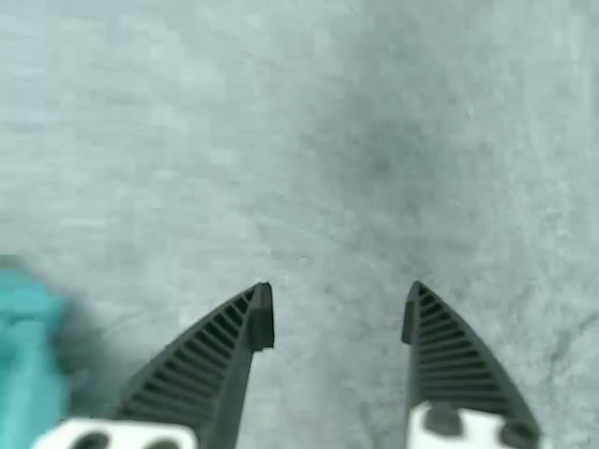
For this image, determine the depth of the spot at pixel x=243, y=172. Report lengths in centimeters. About 24.5 cm.
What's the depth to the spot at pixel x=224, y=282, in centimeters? About 24.4 cm.
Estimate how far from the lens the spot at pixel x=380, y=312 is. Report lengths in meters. About 0.244 m.
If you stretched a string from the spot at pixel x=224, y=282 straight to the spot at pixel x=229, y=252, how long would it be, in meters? About 0.018 m.
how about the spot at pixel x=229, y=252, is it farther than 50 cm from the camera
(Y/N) N.
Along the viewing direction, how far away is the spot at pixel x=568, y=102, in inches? About 9.7 in.
